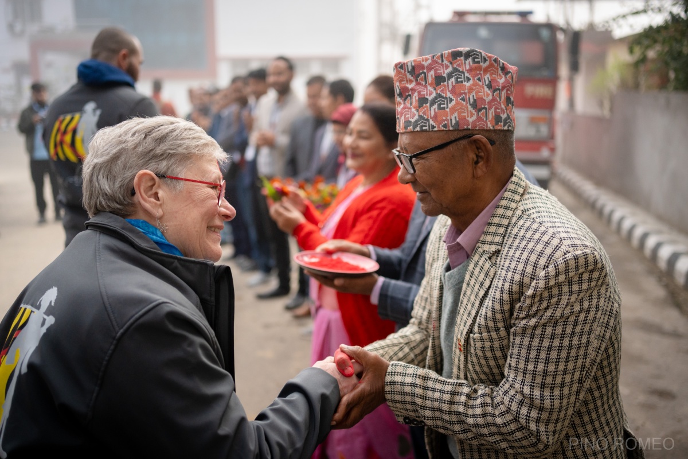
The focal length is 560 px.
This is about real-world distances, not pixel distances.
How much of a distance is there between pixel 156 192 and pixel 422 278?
1312 mm

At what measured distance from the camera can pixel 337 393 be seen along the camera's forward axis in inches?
65.2

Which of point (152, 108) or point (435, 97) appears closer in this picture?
point (435, 97)

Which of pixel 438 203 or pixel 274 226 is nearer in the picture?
pixel 438 203

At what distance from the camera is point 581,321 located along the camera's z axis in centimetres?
141

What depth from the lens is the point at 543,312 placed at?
1.42 metres

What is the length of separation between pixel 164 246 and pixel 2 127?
624cm

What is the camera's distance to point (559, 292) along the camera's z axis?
1401mm

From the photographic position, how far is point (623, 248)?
24.5 feet

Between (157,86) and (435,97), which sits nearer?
(435,97)

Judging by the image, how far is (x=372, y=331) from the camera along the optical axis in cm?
274

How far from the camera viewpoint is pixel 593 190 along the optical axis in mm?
10570

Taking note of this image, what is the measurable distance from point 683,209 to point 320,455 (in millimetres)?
6298

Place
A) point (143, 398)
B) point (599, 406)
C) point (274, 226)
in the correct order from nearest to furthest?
point (143, 398)
point (599, 406)
point (274, 226)

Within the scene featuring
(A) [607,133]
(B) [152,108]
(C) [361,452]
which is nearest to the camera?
(C) [361,452]

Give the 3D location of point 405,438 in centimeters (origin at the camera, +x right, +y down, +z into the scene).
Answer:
(27, 93, 253)

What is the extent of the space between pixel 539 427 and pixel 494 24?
32.3 feet

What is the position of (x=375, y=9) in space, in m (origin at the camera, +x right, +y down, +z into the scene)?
(1.37, -9.47, 24.31)

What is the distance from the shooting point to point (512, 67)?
167 centimetres

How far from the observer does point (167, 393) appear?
117 cm

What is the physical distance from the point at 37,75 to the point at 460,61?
9.06m

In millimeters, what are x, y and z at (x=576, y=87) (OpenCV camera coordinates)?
(8492, -5183, 20625)

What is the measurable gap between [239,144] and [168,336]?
19.9 feet
